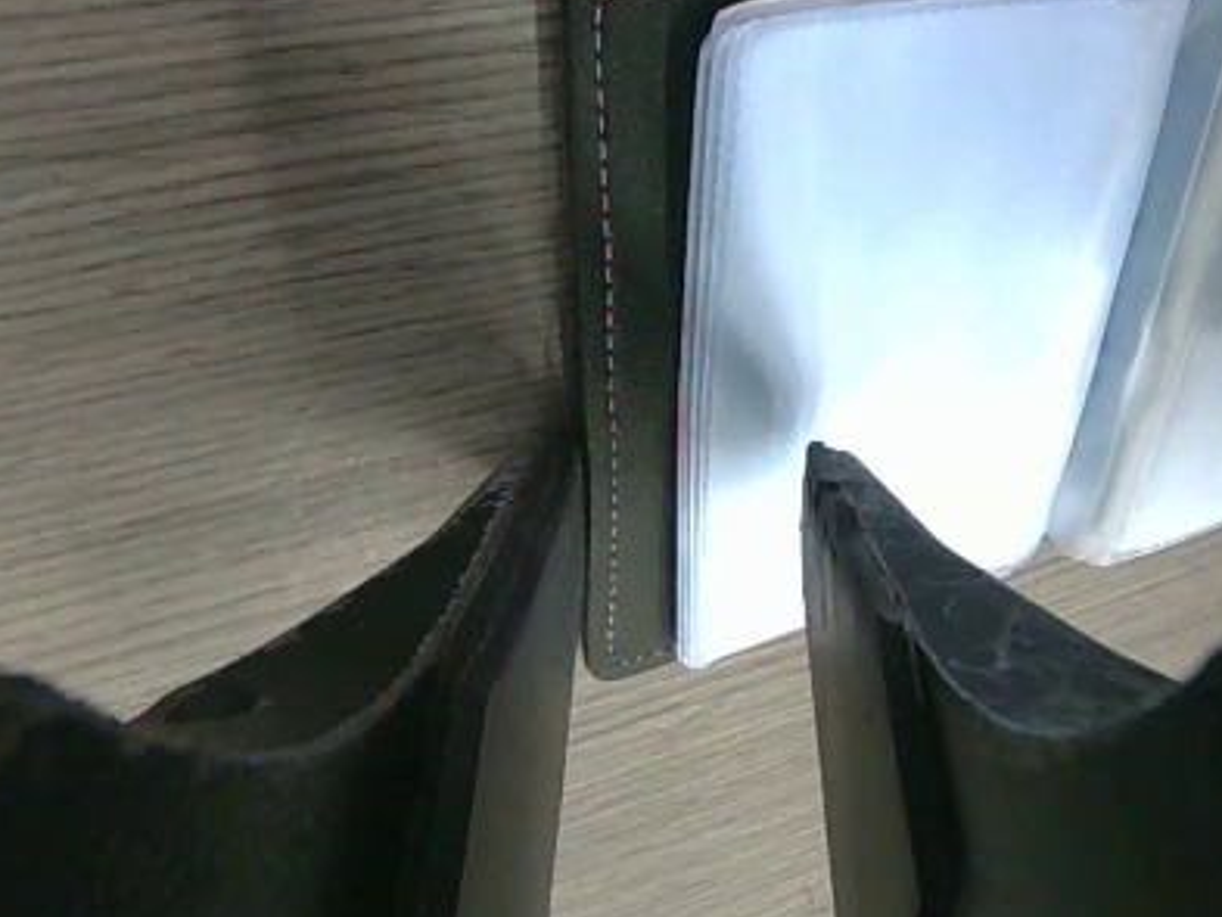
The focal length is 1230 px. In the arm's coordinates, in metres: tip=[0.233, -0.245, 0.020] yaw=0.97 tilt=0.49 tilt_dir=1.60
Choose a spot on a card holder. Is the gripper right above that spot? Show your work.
Card holder: pixel (645, 10)
Spot straight below the gripper: (686, 461)
Error right in the image ≈ -0.003 m
Error up in the image ≈ 0.057 m
Image right, in the arm's axes = (cos(yaw), sin(yaw)) = (cos(0.97), sin(0.97)) = (0.565, 0.825)
Image up, in the arm's axes = (-sin(yaw), cos(yaw)) = (-0.825, 0.565)
Move = error right × image right + error up × image up = -0.003 × (0.565, 0.825) + 0.057 × (-0.825, 0.565) = (-0.049, 0.030) m
Target = tip + move = (0.233, -0.245) + (-0.049, 0.030) = (0.184, -0.215) m
Length of the move = √((-0.049)² + 0.030²) = 0.057 m
Lined up (within 0.02 m)? 0.057 ≥ 0.02, so no
